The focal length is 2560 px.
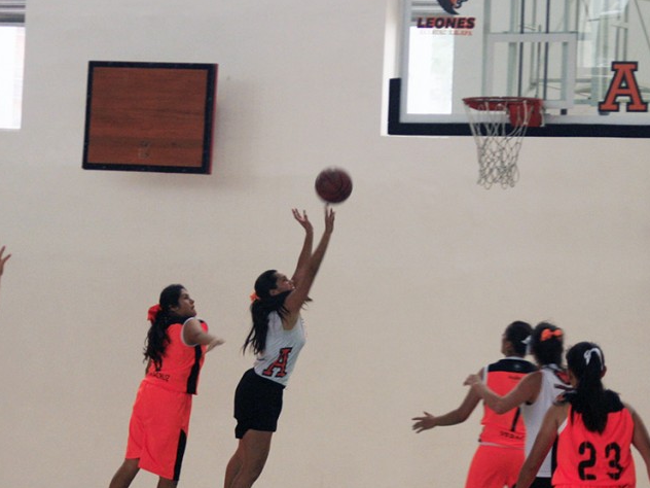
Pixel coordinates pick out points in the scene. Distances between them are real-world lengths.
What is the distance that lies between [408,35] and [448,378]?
450cm

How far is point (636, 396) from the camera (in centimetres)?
1905

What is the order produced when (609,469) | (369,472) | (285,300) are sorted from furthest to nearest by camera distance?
(369,472), (285,300), (609,469)

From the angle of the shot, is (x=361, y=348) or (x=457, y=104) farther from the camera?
(x=361, y=348)

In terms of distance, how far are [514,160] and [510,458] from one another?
209 inches

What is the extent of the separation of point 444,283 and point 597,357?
10.5 meters

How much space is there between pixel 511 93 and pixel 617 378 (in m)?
4.06

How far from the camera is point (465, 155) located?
1996 centimetres

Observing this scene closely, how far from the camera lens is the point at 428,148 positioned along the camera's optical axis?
20.1 meters

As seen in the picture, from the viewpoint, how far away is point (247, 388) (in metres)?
14.2

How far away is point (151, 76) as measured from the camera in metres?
21.1

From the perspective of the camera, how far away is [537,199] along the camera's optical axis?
19.7 m

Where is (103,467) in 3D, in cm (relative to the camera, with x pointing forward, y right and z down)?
(2128, -184, 186)

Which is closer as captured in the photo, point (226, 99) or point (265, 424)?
point (265, 424)

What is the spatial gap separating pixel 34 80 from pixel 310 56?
264 centimetres

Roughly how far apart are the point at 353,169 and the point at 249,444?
6547 millimetres

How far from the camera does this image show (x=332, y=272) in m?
20.4

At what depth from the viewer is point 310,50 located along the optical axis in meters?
20.7

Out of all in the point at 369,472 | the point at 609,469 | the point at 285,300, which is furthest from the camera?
the point at 369,472

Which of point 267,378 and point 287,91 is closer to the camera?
point 267,378

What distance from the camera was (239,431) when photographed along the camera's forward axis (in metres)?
14.3

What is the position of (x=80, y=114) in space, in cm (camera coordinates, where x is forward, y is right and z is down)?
(2158, -206, -109)

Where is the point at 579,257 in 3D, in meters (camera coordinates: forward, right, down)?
(19.42, 1.93, 0.11)
